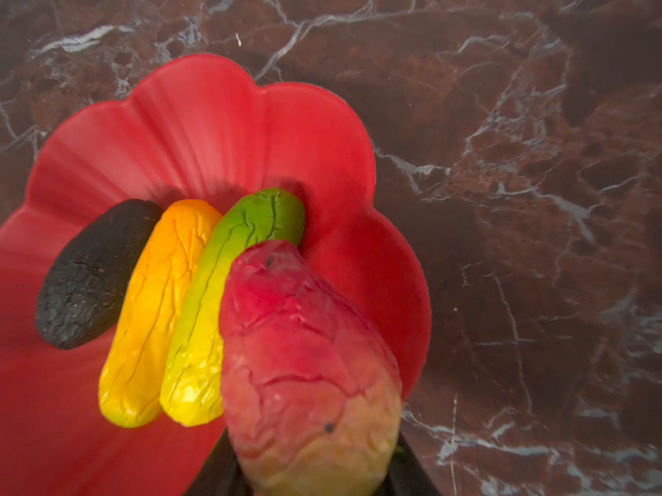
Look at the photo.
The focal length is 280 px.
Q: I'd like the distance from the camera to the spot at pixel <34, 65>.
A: 0.256 m
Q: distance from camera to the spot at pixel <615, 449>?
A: 0.141 m
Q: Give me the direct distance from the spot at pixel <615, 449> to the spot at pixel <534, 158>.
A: 0.139 m
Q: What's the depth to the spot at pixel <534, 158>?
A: 0.171 m
